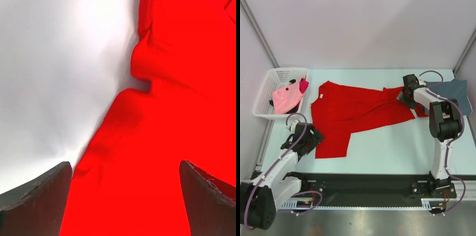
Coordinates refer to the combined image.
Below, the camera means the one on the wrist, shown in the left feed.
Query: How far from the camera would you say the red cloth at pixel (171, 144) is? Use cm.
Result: 19.8
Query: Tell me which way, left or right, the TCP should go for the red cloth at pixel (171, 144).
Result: right
